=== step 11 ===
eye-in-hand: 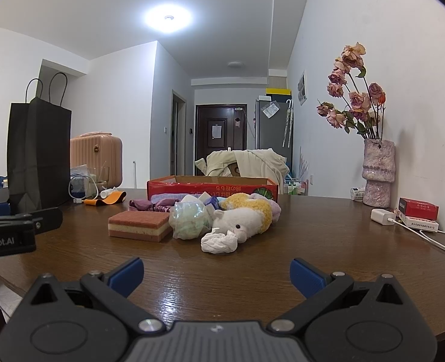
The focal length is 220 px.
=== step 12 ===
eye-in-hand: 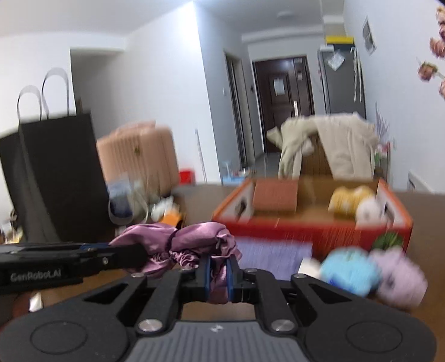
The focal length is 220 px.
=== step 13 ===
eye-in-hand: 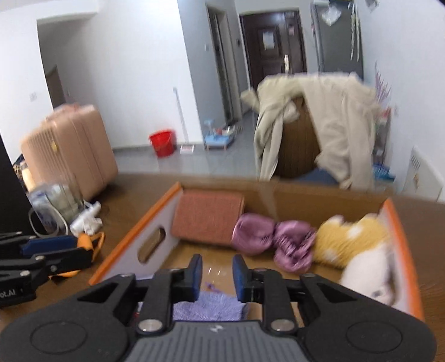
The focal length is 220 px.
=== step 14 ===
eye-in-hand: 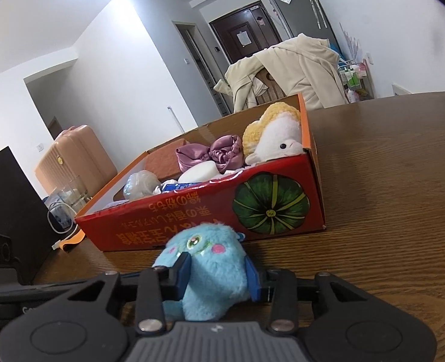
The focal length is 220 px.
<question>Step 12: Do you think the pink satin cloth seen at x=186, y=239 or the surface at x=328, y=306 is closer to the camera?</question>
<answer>surface at x=328, y=306</answer>
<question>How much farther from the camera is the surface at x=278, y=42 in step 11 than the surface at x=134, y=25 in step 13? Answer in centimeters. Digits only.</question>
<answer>44.5</answer>
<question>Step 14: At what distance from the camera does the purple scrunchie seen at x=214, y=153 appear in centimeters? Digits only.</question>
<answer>34.2</answer>
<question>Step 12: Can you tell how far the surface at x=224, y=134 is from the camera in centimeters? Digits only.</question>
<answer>323.9</answer>
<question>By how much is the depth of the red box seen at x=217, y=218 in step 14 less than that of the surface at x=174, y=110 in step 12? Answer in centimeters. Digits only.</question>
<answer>282.0</answer>
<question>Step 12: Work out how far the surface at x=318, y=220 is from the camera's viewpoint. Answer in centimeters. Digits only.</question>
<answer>43.9</answer>
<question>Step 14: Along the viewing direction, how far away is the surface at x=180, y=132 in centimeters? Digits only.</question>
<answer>296.1</answer>
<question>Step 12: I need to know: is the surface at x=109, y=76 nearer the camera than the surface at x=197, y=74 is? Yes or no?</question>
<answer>No</answer>
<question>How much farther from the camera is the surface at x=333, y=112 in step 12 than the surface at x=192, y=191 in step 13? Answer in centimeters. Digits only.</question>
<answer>228.1</answer>
